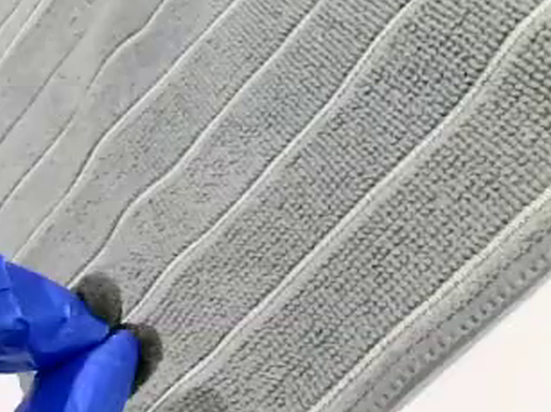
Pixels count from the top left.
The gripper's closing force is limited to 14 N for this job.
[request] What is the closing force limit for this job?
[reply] The closing force limit is 14 N.
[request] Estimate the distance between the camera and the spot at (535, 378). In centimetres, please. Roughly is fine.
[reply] 12 cm
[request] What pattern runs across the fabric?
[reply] It has roughly parallel raised lines running diagonally, with a nubby texture between them.
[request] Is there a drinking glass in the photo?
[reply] No, there isn't one.
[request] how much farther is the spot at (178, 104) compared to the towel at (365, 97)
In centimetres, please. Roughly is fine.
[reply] 3 cm
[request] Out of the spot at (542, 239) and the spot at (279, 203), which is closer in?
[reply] the spot at (542, 239)
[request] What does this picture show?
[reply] A close-up of a grey textured cloth on a white surface, with blue gripper fingertips at the lower left.
